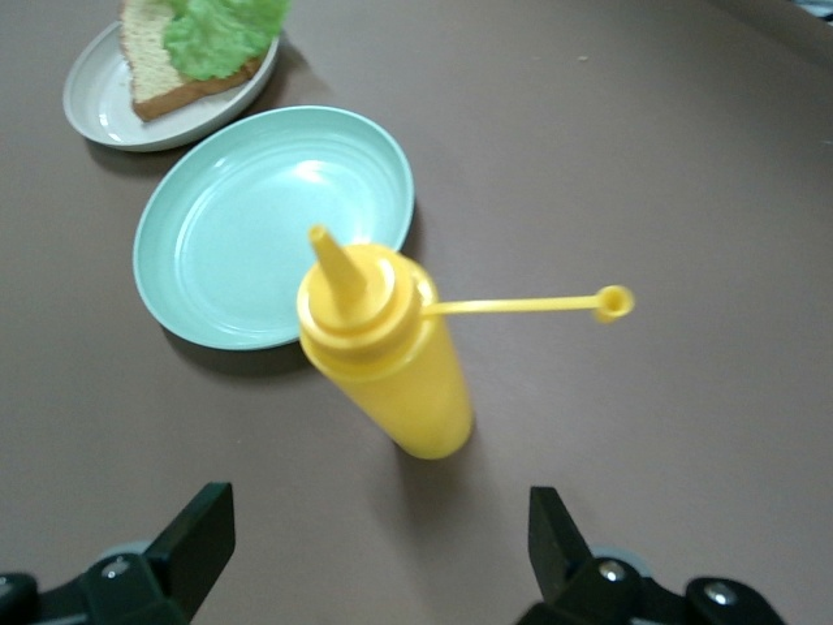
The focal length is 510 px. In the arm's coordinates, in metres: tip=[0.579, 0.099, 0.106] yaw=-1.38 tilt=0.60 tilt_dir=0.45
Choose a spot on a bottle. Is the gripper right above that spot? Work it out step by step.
Bottle: pixel (388, 354)
Spot straight below the gripper: (434, 522)
Error right in the picture ≈ 0.007 m (as if seen from straight overhead; perspective puts the point's pixel left of the landing spot)
Error up in the picture ≈ 0.037 m
Picture right, in the arm's axes = (cos(yaw), sin(yaw)) = (cos(-1.38), sin(-1.38)) = (0.190, -0.982)
Picture up, in the arm's axes = (-sin(yaw), cos(yaw)) = (0.982, 0.190)
Move = error right · picture right + error up · picture up = 0.007 · (0.190, -0.982) + 0.037 · (0.982, 0.190) = (0.038, 0.000) m
New position = tip + move = (0.579, 0.099) + (0.038, 0.000) = (0.617, 0.099) m
Distance to move = √(0.038² + 0.000²) = 0.038 m
Lined up (within 0.02 m)? 0.038 ≥ 0.02, so no
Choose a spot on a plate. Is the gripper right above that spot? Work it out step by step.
Plate: pixel (224, 254)
Spot straight below the gripper: (434, 522)
Error right in the picture ≈ -0.145 m
Error up in the picture ≈ 0.179 m
Picture right, in the arm's axes = (cos(yaw), sin(yaw)) = (cos(-1.38), sin(-1.38)) = (0.190, -0.982)
Picture up, in the arm's axes = (-sin(yaw), cos(yaw)) = (0.982, 0.190)
Move = error right · picture right + error up · picture up = -0.145 · (0.190, -0.982) + 0.179 · (0.982, 0.190) = (0.148, 0.176) m
New position = tip + move = (0.579, 0.099) + (0.148, 0.176) = (0.727, 0.275) m
Distance to move = √(0.148² + 0.176²) = 0.230 m
Lined up (within 0.02 m)? 0.230 ≥ 0.02, so no
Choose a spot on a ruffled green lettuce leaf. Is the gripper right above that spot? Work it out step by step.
Ruffled green lettuce leaf: pixel (212, 35)
Spot straight below the gripper: (434, 522)
Error right in the picture ≈ -0.174 m
Error up in the picture ≈ 0.382 m
Picture right, in the arm's axes = (cos(yaw), sin(yaw)) = (cos(-1.38), sin(-1.38)) = (0.190, -0.982)
Picture up, in the arm's axes = (-sin(yaw), cos(yaw)) = (0.982, 0.190)
Move = error right · picture right + error up · picture up = -0.174 · (0.190, -0.982) + 0.382 · (0.982, 0.190) = (0.342, 0.243) m
New position = tip + move = (0.579, 0.099) + (0.342, 0.243) = (0.921, 0.342) m
Distance to move = √(0.342² + 0.243²) = 0.420 m
Lined up (within 0.02 m)? 0.420 ≥ 0.02, so no
